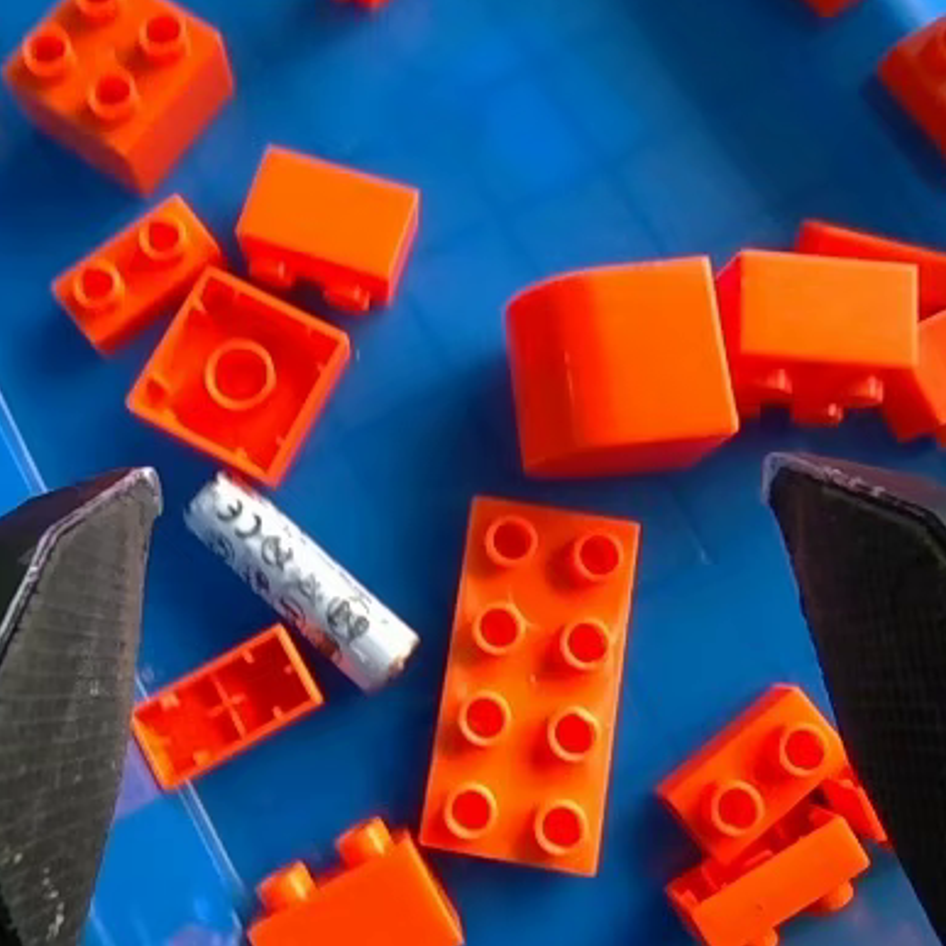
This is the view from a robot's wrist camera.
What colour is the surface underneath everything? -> Blue
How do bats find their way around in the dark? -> Many bats make high-pitched calls and listen for the echoes.
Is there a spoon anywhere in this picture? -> No, there's no spoon.
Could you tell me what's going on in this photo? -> Two dark gripper fingers reach in over a scattering of orange-red toy bricks, with a white cylinder with dark printed markings lying among them.
How long is the long two-by-four brick @ (529,680) at its longest point in centimetres? -> It's 6 cm long.
